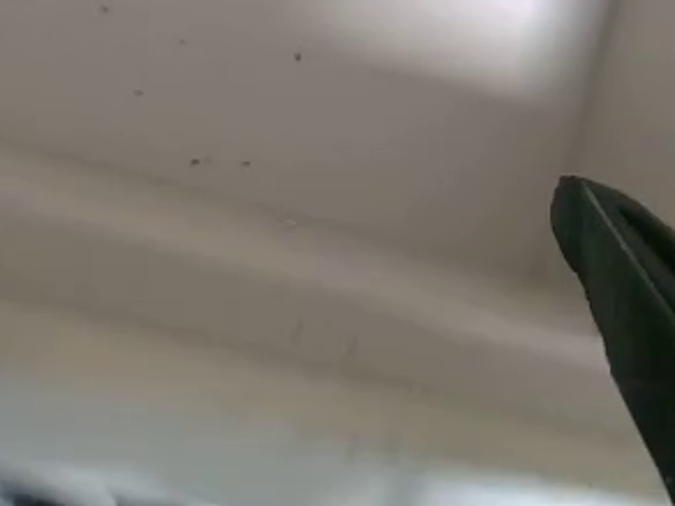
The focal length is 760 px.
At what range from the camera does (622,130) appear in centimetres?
24.7

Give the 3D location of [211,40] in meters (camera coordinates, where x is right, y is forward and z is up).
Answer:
(-0.043, 0.254, 0.073)

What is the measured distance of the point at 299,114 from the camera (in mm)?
266

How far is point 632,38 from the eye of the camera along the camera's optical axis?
0.250m

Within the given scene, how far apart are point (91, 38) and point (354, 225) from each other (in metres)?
0.115

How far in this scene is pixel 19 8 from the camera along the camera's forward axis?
241 millimetres

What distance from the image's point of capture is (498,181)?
28.1 centimetres

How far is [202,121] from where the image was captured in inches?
10.33

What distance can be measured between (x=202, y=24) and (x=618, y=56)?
5.34 inches

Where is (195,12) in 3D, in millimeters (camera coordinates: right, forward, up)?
(-48, 251, 82)

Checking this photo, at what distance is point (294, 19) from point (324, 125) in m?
0.038

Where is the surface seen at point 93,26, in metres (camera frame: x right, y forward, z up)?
(-0.083, 0.247, 0.078)

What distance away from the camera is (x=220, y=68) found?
25.8cm

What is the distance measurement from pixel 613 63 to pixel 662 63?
25 mm

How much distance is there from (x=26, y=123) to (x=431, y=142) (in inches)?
5.64

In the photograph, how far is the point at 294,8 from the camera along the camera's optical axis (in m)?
0.255

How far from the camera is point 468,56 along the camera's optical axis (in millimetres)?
267

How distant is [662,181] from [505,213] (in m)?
0.068
